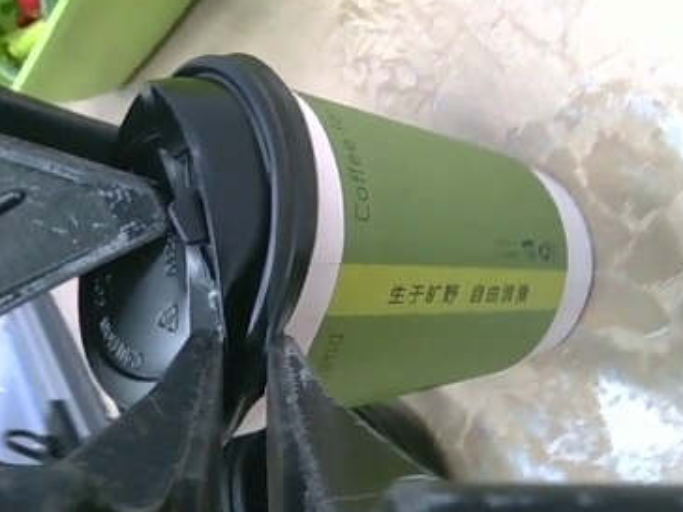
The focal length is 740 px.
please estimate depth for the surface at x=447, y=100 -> 10in
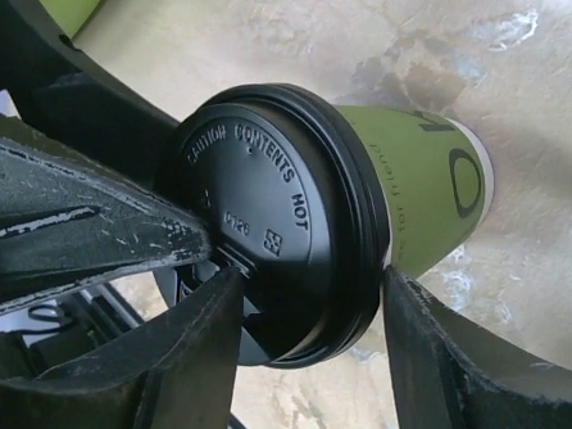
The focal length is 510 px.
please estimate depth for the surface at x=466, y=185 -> 7in
